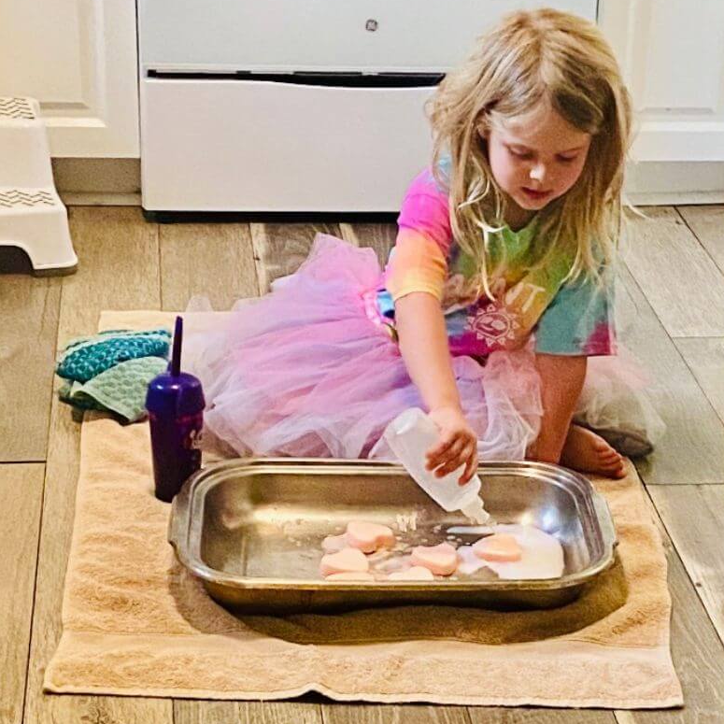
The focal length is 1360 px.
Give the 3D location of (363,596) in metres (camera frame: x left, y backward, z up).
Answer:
(0.00, -1.37, -0.24)

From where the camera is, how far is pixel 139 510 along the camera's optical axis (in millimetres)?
1585

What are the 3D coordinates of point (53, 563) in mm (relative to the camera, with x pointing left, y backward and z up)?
(339, -1495, -222)

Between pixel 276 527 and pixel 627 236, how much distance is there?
1.10m

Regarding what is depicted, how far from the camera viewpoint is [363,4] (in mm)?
2259

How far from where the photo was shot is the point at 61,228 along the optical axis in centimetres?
217

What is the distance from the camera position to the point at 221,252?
233 centimetres

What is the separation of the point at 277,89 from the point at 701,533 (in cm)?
110

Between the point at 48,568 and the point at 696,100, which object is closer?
the point at 48,568

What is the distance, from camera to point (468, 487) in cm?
151

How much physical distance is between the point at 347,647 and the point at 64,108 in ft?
4.37

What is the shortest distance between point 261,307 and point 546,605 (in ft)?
2.07

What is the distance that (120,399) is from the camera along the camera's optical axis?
178cm

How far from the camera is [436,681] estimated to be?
4.34 ft

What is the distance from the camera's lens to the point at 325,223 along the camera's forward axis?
2462 millimetres

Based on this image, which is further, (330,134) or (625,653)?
(330,134)

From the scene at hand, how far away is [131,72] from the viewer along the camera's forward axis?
233 cm

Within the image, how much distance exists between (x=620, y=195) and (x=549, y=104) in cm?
23

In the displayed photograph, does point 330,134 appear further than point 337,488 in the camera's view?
Yes

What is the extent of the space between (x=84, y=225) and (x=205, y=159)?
251 mm

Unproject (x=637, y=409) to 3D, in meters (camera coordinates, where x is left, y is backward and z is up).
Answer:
(-0.36, -1.77, -0.06)
